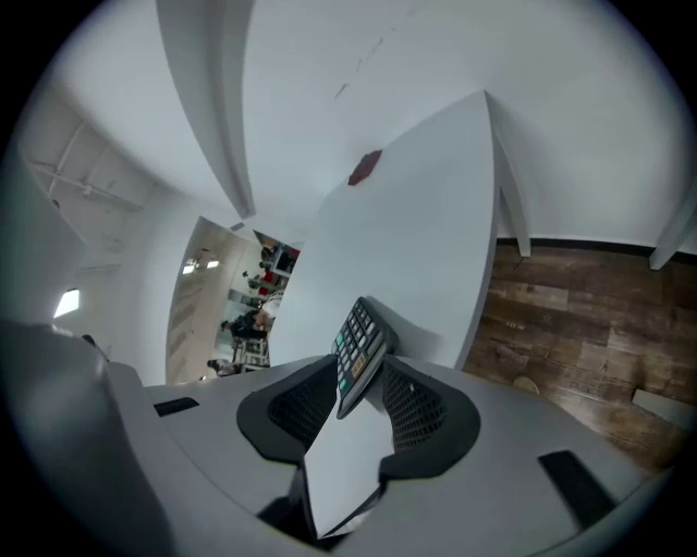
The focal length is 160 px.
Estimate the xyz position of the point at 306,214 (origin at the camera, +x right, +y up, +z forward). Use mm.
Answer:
(-438, 568, 1442)

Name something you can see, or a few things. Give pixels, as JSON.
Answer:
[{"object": "calculator", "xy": [359, 336]}]

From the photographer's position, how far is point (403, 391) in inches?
3.15

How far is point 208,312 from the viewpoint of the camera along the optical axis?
152.80 inches

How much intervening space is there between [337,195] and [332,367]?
0.81 metres

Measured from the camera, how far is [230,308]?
14.104 feet

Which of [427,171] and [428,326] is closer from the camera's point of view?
[428,326]

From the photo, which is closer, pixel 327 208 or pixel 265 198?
pixel 327 208

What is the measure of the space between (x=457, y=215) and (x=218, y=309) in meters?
5.83

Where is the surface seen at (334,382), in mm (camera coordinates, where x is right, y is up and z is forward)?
(-13, -72, 100)

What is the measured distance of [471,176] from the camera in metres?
0.18

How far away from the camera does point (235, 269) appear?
441.1cm

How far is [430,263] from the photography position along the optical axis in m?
0.20

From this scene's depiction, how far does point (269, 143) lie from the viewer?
59.6cm

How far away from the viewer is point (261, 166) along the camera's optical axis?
0.82 metres

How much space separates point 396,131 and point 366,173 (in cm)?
16.9

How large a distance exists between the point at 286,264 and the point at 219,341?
121.19 inches

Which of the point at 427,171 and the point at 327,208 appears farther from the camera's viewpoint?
the point at 327,208
